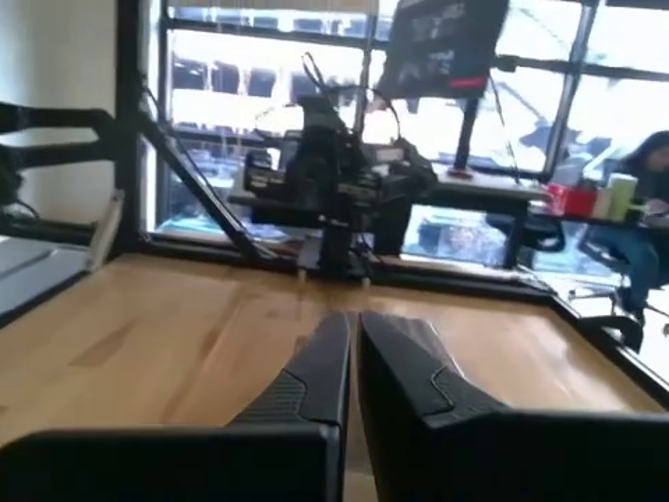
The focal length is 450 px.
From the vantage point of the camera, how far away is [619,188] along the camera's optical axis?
8.171 ft

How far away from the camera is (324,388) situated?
67 millimetres

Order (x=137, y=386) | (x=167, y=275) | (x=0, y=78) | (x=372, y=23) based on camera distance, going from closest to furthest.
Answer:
(x=137, y=386), (x=167, y=275), (x=0, y=78), (x=372, y=23)

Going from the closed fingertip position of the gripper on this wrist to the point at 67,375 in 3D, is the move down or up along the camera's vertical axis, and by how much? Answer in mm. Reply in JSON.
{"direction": "down", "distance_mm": 99}

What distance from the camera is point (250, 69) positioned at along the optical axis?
3.26 meters

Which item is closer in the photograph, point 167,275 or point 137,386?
point 137,386

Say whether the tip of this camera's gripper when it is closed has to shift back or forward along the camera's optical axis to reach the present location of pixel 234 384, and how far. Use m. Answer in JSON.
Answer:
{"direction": "forward", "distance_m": 0.328}

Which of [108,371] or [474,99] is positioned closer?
[108,371]

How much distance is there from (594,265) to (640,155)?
0.75 meters

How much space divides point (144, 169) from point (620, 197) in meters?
2.54

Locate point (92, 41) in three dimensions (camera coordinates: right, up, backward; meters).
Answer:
(-1.556, 1.348, -2.785)

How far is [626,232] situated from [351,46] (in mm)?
2174

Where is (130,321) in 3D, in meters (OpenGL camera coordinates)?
(-0.247, -0.085, -0.529)

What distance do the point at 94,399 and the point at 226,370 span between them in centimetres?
12.7

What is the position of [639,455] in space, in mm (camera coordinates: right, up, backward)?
(24, -16, -37)

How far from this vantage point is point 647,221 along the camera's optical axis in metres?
2.58

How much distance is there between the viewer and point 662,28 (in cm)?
332.6

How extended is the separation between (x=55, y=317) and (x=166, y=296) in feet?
0.46

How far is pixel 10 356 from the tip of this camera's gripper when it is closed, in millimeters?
460

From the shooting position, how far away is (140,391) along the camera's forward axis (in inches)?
15.86

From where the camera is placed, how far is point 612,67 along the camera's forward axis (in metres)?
3.40

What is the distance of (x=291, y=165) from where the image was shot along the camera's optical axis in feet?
1.98

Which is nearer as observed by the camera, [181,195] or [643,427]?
[643,427]

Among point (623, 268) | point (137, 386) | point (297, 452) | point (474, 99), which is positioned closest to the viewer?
point (297, 452)

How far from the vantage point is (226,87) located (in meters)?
3.29

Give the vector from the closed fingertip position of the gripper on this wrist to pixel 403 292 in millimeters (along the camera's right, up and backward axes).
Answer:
(109, -50, -653)

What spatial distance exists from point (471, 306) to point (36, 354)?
600 millimetres
